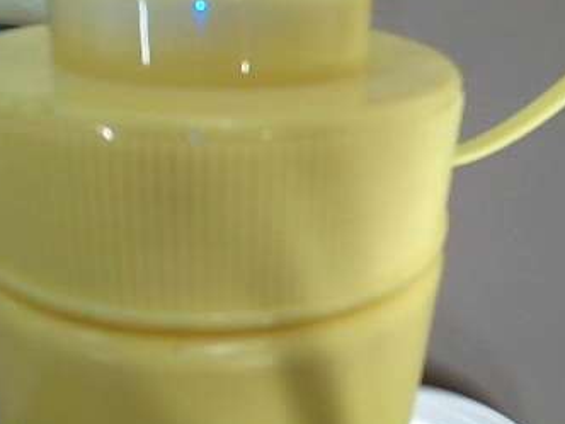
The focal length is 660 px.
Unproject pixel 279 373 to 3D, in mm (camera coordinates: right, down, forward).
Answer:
(0, 18, 72)

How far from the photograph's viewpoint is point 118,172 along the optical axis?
0.062m

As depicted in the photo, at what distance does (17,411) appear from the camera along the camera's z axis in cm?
8.0

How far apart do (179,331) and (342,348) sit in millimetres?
21

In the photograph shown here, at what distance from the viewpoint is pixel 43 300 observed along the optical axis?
0.070 meters

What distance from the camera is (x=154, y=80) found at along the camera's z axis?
7.2 centimetres

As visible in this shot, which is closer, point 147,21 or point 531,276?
point 147,21

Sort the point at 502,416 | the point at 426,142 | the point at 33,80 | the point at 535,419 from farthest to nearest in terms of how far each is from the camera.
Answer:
the point at 535,419
the point at 502,416
the point at 426,142
the point at 33,80

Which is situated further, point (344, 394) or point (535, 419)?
point (535, 419)

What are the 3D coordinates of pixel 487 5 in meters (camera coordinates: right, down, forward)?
(0.079, -0.079, 0.257)

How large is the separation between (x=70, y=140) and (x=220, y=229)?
16 mm

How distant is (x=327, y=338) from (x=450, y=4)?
0.210 meters

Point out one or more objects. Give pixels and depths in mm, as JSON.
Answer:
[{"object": "bottle", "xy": [206, 331], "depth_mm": 69}]

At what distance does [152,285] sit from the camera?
6.6cm

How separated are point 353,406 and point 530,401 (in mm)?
239

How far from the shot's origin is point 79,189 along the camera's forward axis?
0.206 feet

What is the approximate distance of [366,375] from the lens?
3.49 inches

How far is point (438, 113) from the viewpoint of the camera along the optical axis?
110 mm
